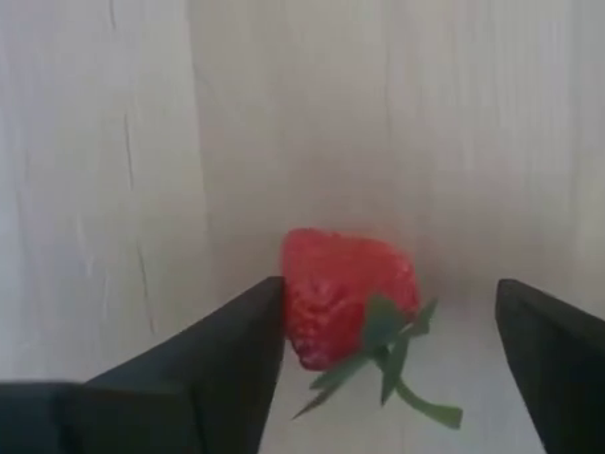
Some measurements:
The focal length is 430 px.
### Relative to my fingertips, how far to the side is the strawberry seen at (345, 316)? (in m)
left: 0.011 m

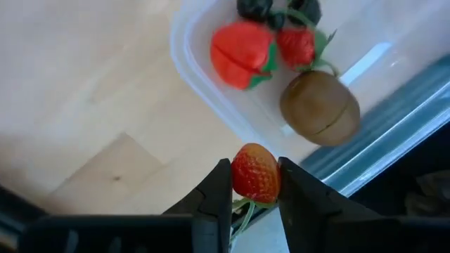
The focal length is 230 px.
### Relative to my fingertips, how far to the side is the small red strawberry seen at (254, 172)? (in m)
right: 0.001 m

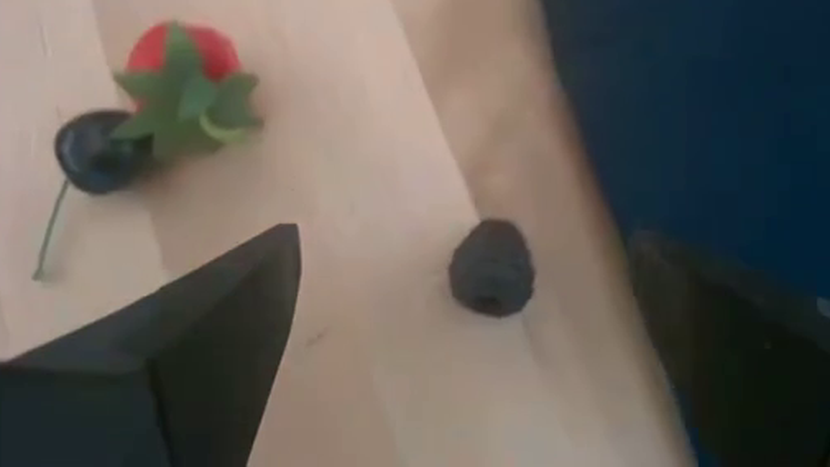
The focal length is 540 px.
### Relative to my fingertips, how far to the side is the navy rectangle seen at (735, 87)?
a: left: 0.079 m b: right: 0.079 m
b

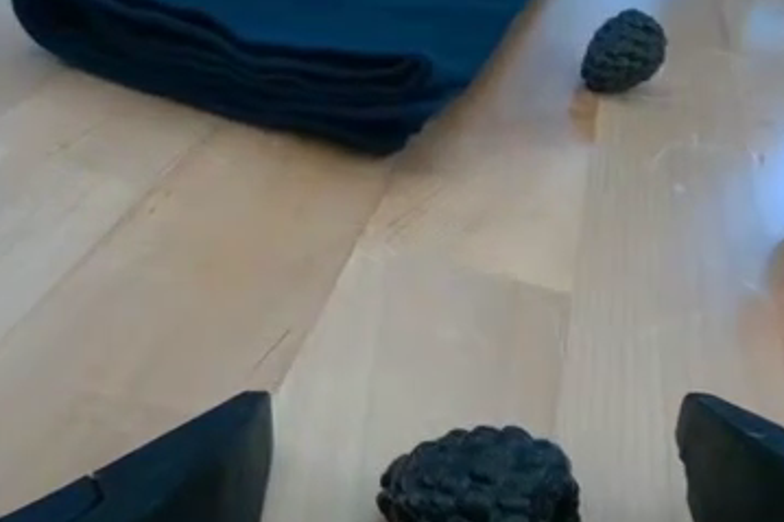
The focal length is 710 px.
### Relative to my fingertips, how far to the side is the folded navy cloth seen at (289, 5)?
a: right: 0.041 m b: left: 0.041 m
b

